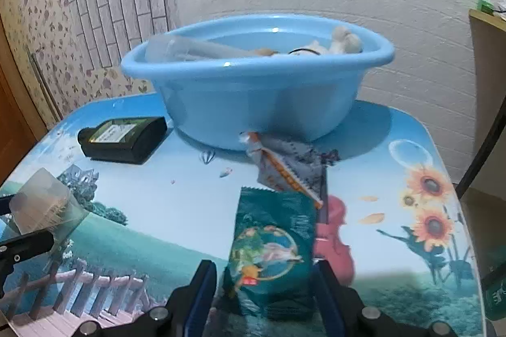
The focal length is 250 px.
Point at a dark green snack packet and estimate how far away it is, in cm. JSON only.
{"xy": [266, 279], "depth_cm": 11.5}
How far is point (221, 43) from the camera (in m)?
0.281
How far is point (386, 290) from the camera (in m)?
0.128
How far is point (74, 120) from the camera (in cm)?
32.2
